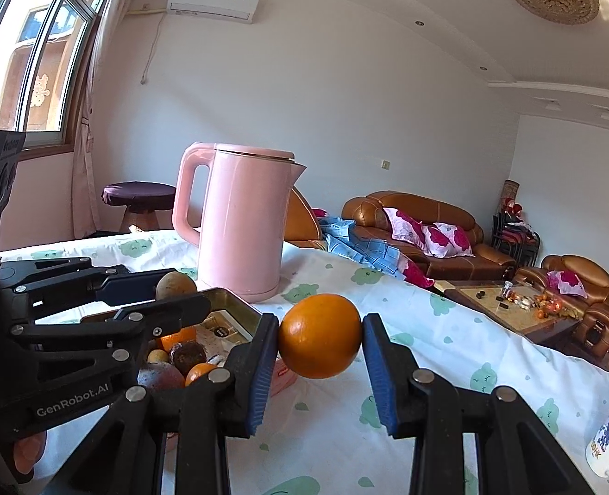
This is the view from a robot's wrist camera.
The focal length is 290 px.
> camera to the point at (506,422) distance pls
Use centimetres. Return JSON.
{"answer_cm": 5}
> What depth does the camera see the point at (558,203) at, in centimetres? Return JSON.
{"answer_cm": 280}
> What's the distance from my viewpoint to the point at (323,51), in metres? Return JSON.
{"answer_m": 2.23}
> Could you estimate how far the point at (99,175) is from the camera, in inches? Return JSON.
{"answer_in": 76}
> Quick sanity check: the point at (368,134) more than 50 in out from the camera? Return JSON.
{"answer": true}
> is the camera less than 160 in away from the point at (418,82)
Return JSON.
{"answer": true}
